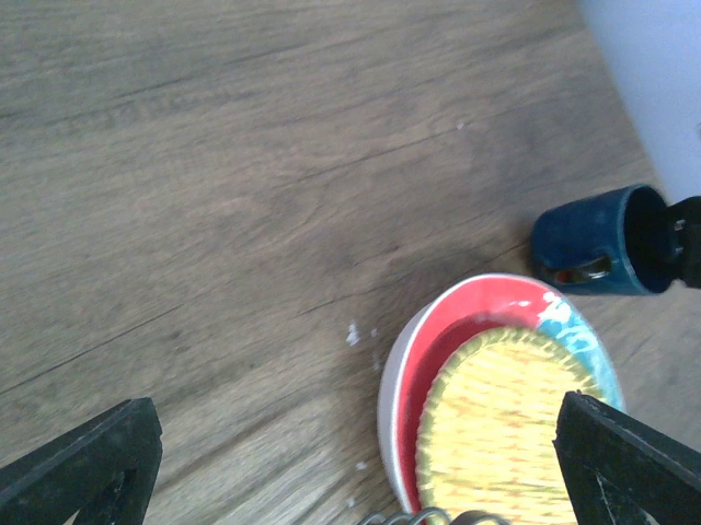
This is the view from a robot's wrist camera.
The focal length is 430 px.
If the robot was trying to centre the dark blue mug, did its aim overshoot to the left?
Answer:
yes
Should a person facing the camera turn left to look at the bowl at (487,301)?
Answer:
yes
